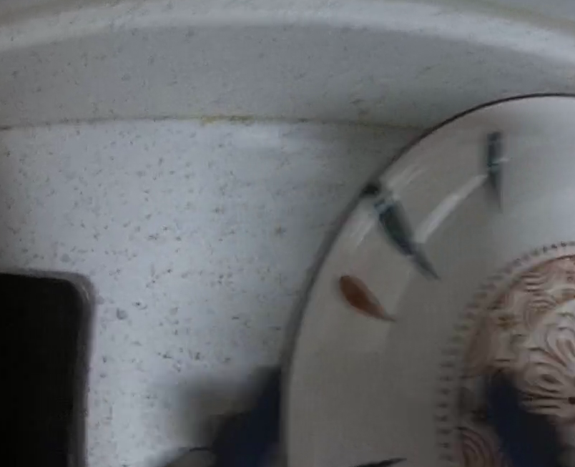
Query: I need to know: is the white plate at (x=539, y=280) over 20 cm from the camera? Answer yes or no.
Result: No
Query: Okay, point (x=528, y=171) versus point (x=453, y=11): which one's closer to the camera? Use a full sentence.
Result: When point (x=528, y=171) and point (x=453, y=11) are compared by distance to the camera, the closer is point (x=453, y=11).
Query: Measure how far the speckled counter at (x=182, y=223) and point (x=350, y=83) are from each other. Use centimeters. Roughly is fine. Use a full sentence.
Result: The 3D distance between the speckled counter at (x=182, y=223) and point (x=350, y=83) comes to 7 cm.
